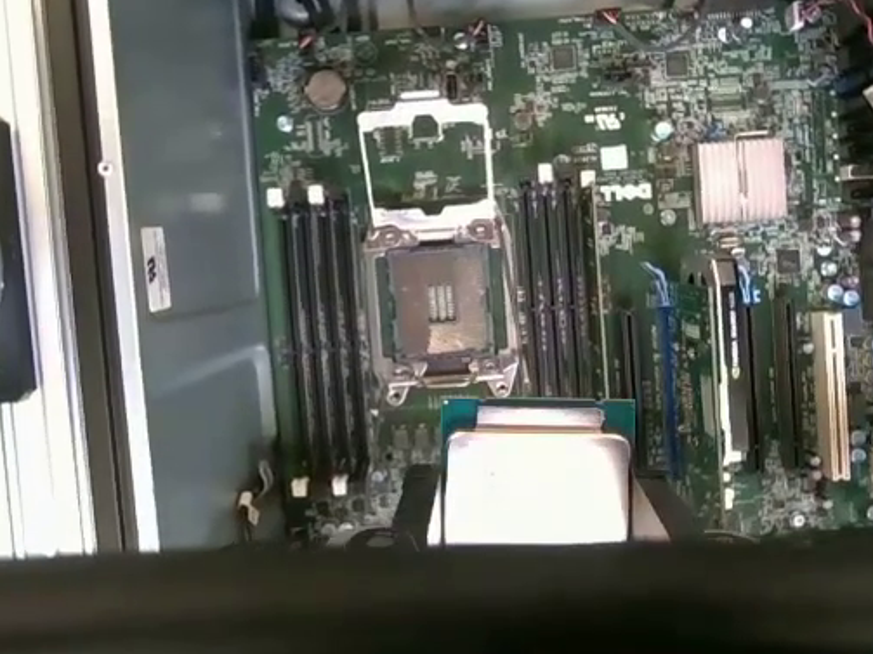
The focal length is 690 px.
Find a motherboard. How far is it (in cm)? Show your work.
Location: (570, 205)
Edge pixels: (268, 299), (859, 264)
Size in the image = sqrt((859 - 268)^2 + (299 - 264)^2) = 592 px
Real size ≈ 31.1 cm
Depth = focal length * real size / size in the image = 690 * 31.1 / 592 = 36.2 cm
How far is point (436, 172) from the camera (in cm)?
35.7
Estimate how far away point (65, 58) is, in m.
0.205
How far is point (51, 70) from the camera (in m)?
0.205
